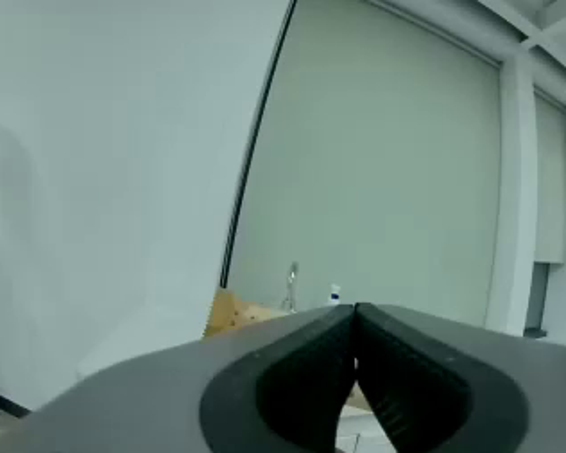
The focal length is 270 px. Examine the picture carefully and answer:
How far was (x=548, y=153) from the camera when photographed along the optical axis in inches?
54.98

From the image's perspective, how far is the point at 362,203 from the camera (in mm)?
1197

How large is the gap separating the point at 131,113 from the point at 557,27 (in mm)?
2442

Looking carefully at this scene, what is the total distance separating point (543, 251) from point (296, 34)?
7.216 feet

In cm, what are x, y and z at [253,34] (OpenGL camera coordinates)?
(-15.9, 77.1, -96.5)

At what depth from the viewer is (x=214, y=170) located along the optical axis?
38.24 inches

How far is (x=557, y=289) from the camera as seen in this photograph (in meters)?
1.48

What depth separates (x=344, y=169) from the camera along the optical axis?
1.18 meters

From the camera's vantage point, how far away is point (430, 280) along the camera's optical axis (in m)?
1.25

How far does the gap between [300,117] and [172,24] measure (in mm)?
670

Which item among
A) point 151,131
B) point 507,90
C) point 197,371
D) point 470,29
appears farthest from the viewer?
point 507,90

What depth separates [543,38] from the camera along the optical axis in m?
0.98

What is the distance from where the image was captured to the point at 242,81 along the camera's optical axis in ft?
3.18

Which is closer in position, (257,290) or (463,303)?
(257,290)

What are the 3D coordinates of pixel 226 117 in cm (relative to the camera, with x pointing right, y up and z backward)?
(-22.1, 39.5, -96.8)

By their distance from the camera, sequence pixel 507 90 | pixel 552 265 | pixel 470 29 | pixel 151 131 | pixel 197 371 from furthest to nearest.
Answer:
pixel 552 265 > pixel 507 90 > pixel 470 29 > pixel 151 131 > pixel 197 371

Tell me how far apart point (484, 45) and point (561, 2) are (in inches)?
25.77

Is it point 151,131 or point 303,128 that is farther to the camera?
point 303,128

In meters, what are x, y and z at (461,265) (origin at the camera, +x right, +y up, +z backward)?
(0.955, -0.250, -1.278)

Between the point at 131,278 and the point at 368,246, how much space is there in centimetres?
95.6

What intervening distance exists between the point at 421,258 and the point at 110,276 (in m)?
1.33

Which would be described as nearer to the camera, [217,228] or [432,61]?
[217,228]

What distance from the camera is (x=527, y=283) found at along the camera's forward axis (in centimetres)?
119.5
